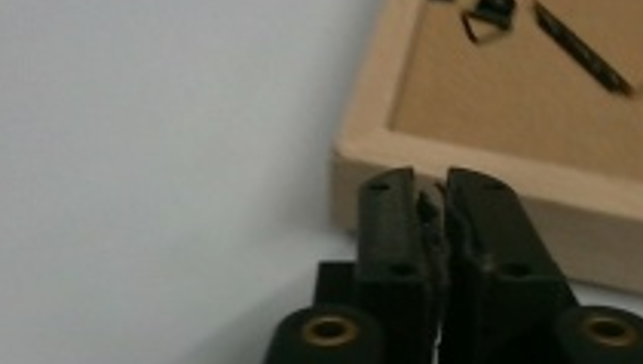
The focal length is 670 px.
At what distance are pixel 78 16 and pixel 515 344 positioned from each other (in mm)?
171

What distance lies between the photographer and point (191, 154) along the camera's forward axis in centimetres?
16.8

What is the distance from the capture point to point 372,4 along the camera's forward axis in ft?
0.670

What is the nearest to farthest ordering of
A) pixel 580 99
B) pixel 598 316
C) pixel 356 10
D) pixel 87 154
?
1. pixel 598 316
2. pixel 580 99
3. pixel 87 154
4. pixel 356 10

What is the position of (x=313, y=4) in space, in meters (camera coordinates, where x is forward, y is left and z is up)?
(0.204, 0.002, 0.054)

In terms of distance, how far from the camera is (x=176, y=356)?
136mm

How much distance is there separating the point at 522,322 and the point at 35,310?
109mm

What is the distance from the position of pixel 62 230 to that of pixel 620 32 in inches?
5.38

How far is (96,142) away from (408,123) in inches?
3.18

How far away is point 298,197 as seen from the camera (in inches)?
6.29

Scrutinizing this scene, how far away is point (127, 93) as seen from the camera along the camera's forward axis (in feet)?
0.595

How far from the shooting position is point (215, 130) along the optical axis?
0.568 ft

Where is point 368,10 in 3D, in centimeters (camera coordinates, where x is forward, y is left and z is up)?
(20.2, -1.5, 5.2)

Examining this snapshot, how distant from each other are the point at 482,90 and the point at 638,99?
0.035m

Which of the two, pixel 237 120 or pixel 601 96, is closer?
pixel 601 96

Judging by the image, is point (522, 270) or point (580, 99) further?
point (580, 99)

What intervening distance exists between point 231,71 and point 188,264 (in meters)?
0.061

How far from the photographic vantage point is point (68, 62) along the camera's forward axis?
0.188 m

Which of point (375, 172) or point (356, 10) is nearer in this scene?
point (375, 172)

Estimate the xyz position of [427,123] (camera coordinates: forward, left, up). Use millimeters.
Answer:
(140, -23, 12)

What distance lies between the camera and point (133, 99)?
180 mm

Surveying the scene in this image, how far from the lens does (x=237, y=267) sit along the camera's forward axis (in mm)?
148

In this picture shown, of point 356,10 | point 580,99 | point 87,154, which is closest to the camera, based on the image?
point 580,99
